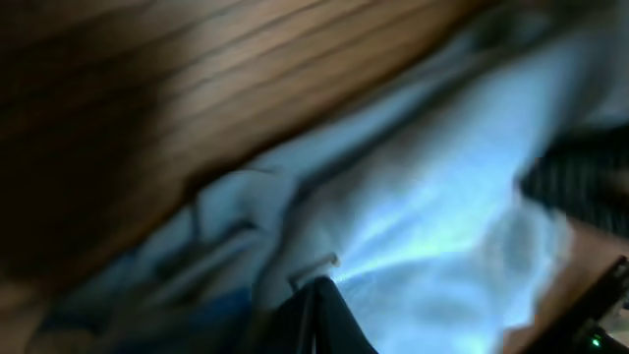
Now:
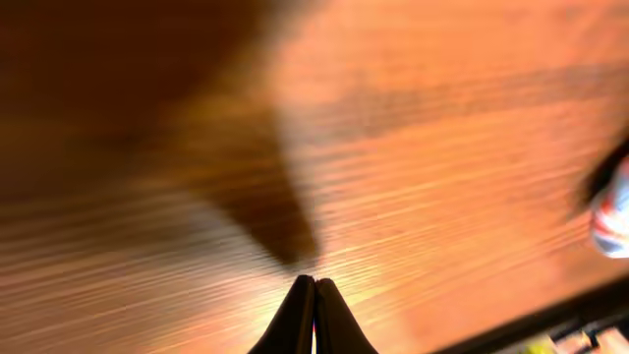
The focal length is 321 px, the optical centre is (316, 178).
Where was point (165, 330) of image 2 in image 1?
out of view
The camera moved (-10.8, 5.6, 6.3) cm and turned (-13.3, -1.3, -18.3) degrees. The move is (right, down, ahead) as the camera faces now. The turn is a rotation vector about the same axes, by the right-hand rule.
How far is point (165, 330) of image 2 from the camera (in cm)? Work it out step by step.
Match in image 1: out of view, so can't triangulate
Estimated depth ≈ 9.9 cm
